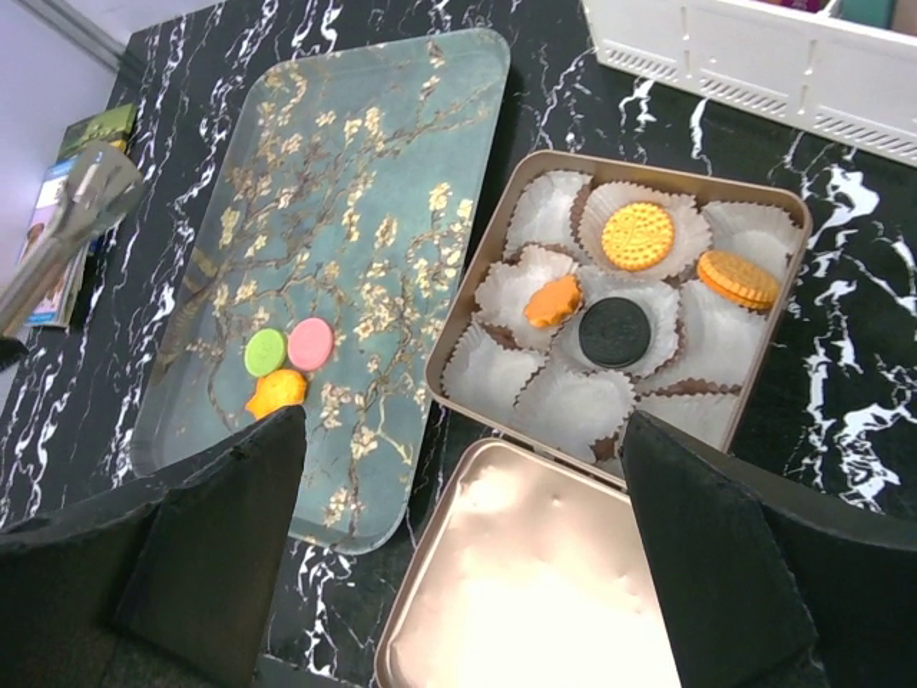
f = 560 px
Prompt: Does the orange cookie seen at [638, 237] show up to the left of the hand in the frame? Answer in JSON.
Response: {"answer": false}

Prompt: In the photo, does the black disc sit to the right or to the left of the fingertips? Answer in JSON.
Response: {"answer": "right"}

